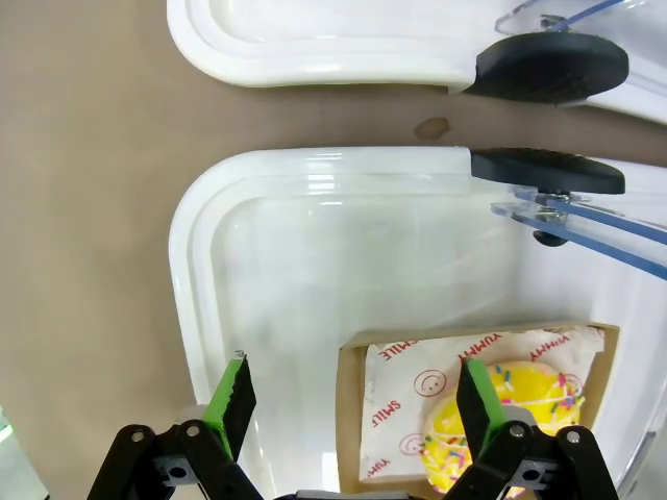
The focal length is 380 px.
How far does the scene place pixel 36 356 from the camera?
20.5cm

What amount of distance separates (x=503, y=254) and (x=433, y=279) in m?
0.038

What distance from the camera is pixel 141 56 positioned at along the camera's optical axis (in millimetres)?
154

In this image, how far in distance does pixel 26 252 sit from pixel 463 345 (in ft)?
0.881

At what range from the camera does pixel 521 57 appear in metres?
0.100

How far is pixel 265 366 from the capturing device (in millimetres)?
190

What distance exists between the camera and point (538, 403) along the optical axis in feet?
0.510

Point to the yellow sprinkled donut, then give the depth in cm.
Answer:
(538, 386), 15.8 cm

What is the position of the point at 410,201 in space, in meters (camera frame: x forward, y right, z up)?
(0.163, 0.033, 0.026)

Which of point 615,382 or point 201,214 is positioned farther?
point 615,382

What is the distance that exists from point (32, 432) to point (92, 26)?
32.2 cm

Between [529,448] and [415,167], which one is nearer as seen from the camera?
[529,448]

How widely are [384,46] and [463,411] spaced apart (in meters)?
0.142

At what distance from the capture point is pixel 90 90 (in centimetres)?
15.8

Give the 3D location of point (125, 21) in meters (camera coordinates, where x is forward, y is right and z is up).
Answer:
(0.148, -0.110, 0.125)

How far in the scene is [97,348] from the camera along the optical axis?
199mm

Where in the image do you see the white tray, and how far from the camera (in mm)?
(199,271), 159 mm

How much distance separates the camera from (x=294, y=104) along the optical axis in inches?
6.32
